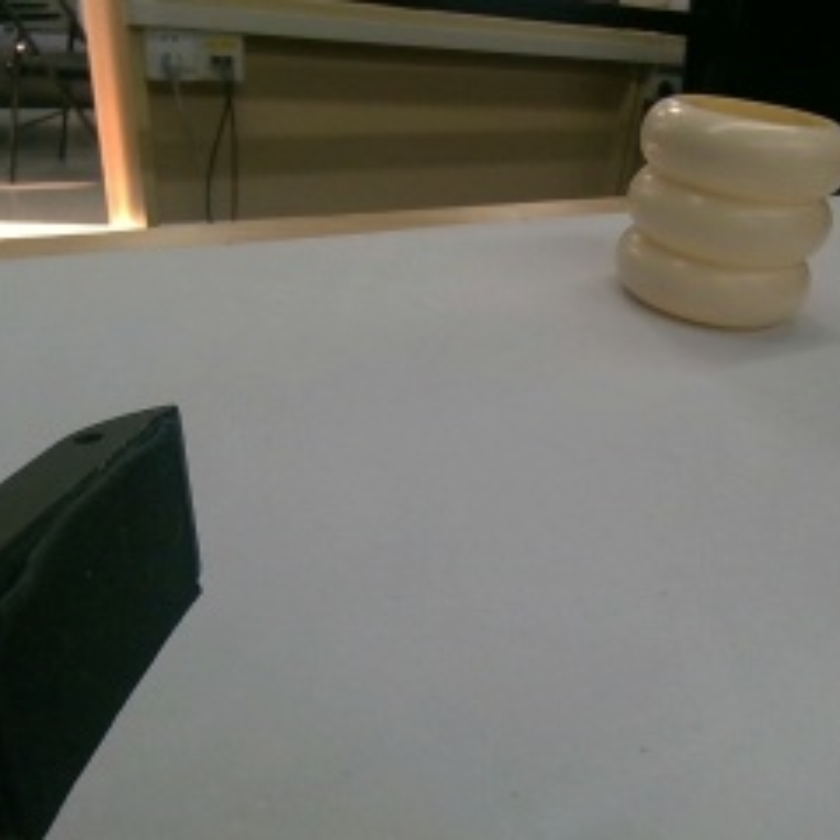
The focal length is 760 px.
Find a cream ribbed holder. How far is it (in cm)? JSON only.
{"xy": [750, 159], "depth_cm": 34.2}
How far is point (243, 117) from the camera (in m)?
1.49
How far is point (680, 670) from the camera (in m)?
0.19
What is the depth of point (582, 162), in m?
1.97
